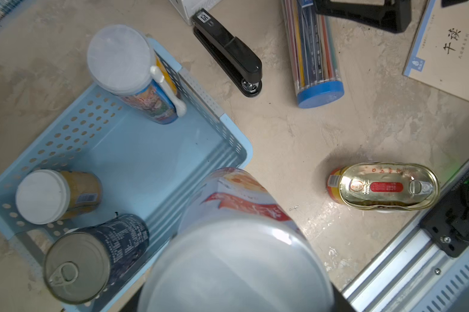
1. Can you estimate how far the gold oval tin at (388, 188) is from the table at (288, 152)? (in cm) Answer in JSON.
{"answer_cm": 15.4}
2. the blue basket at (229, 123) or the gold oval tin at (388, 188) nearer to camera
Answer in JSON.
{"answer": "blue basket"}
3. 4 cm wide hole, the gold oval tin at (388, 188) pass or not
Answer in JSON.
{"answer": false}
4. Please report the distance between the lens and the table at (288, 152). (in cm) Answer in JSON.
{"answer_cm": 33.5}
